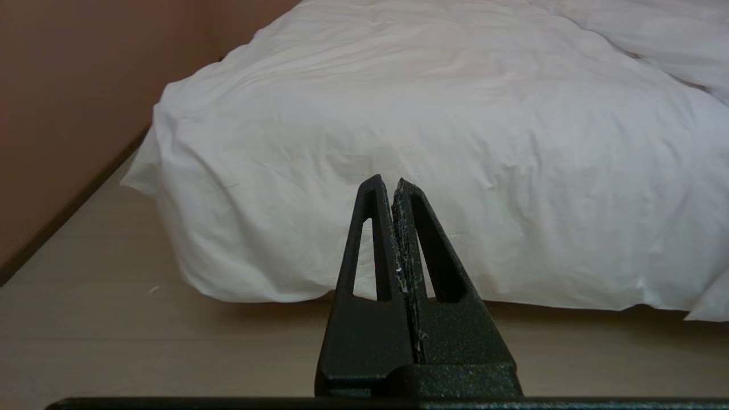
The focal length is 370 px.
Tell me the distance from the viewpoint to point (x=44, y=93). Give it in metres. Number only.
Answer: 1.23
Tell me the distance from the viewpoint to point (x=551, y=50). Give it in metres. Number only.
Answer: 1.09
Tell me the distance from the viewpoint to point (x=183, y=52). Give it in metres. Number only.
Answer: 2.16
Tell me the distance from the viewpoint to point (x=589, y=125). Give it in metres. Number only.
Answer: 0.73
